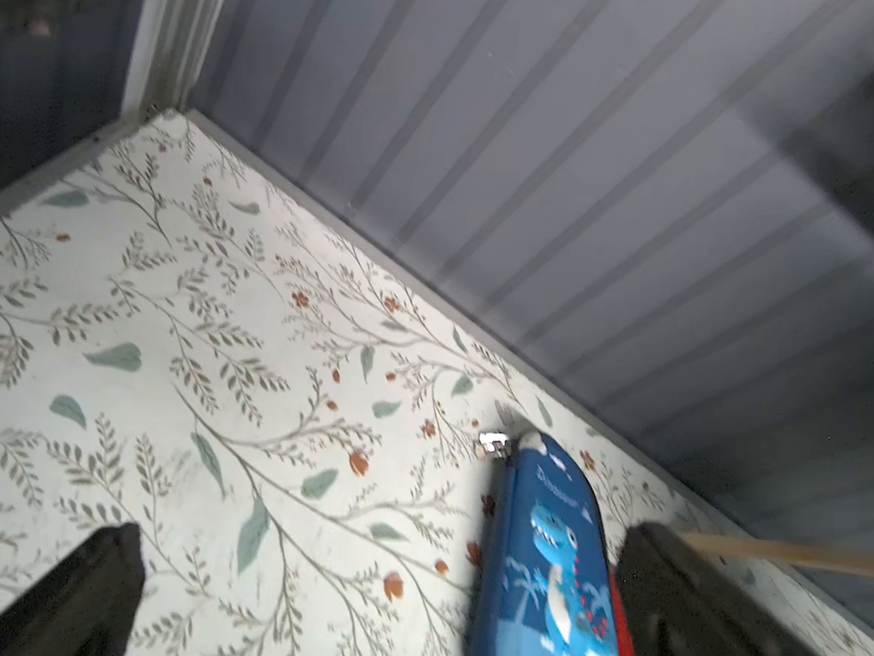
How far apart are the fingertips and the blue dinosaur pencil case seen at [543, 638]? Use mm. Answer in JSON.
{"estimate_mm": 302}

